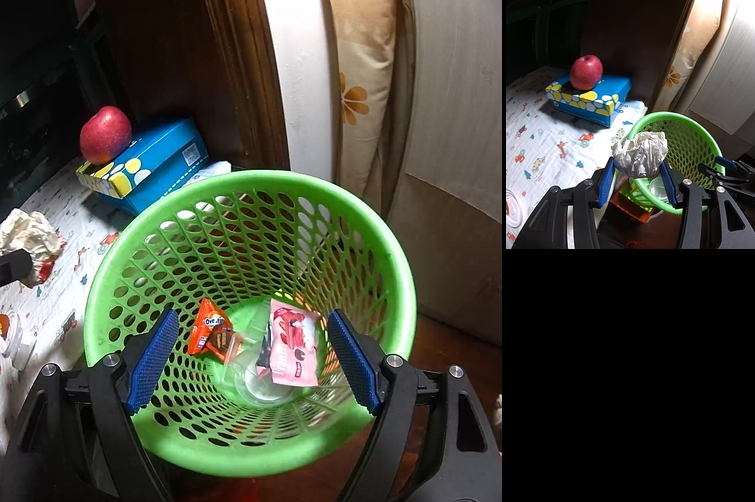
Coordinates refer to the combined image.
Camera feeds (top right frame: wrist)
Question: Ignore everything else; how wide is the paper ball at [641, 153]?
A: 1 inch
B: 4 inches
C: 2 inches
Answer: C

Question: Camera distance of the paper ball at [641, 153]?
A: 4 inches
B: 2 inches
Answer: A

Question: Ranking the flowered cushion at [690, 57] and the blue box at [591, 99] by distance from the camera, which comes out farther?
A: the blue box
B: the flowered cushion
Answer: B

